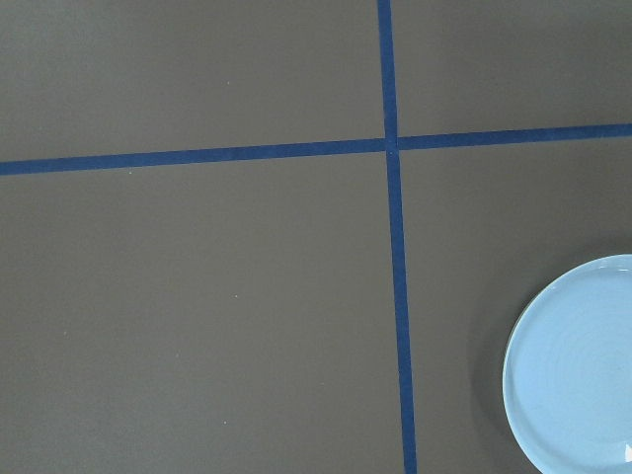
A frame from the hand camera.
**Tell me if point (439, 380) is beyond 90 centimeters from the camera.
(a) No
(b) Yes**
(a) No

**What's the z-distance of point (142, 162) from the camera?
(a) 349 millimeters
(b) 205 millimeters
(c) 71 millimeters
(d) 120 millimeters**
(a) 349 millimeters

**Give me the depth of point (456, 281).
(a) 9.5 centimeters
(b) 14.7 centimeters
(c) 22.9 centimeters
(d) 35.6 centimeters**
(d) 35.6 centimeters

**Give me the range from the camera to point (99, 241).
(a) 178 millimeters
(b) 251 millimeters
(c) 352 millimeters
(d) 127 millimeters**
(c) 352 millimeters

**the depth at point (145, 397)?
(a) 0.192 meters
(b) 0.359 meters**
(b) 0.359 meters

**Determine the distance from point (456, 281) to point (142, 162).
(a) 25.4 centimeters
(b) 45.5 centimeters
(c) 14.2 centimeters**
(a) 25.4 centimeters

